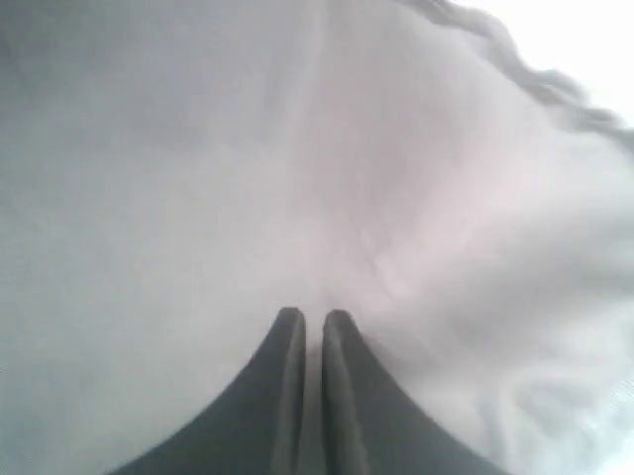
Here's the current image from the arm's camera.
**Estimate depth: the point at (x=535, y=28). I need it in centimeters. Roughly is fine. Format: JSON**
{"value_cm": 25}

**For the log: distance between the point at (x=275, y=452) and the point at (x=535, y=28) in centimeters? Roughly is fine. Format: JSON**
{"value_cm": 25}

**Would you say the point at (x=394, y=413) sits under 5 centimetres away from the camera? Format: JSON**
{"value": false}

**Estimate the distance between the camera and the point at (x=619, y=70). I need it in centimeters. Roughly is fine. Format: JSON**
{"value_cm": 27}

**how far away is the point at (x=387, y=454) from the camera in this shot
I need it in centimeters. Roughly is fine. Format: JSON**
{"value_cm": 6}

